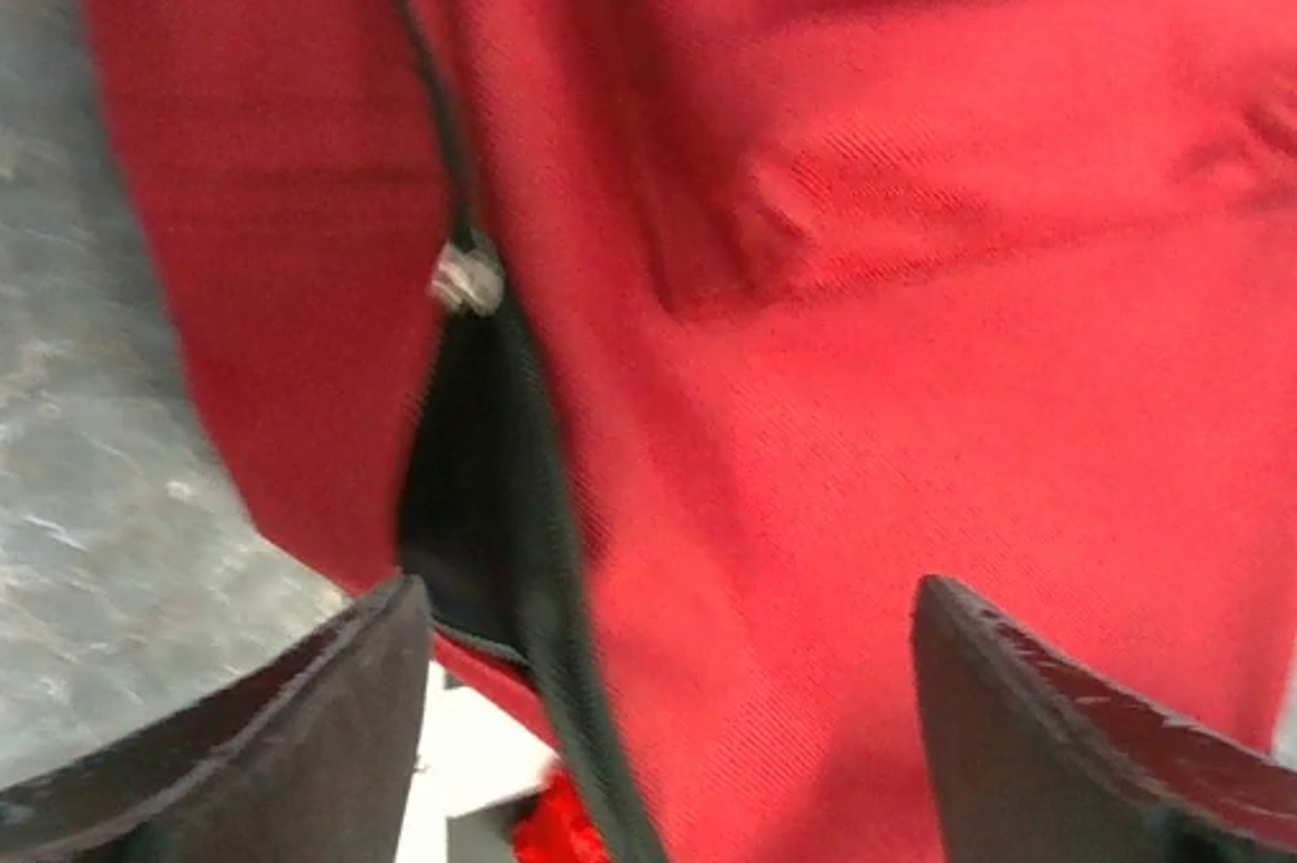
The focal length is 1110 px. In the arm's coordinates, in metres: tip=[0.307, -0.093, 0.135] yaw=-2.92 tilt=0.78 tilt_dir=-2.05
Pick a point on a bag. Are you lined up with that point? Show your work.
Bag: pixel (854, 149)
Spot straight below the gripper: (550, 522)
Offset right in the picture ≈ 0.050 m
Offset up in the picture ≈ 0.057 m
Picture right, in the arm's axes = (cos(yaw), sin(yaw)) = (cos(-2.92), sin(-2.92)) = (-0.976, -0.220)
Picture up, in the arm's axes = (-sin(yaw), cos(yaw)) = (0.220, -0.976)
Move = offset right × picture right + offset up × picture up = 0.050 × (-0.976, -0.220) + 0.057 × (0.220, -0.976) = (-0.036, -0.067) m
Target = tip + move = (0.307, -0.093) + (-0.036, -0.067) = (0.271, -0.160) m
Length of the move = √((-0.036)² + (-0.067)²) = 0.076 m
Lined up (within 0.02 m)? 0.076 ≥ 0.02, so no
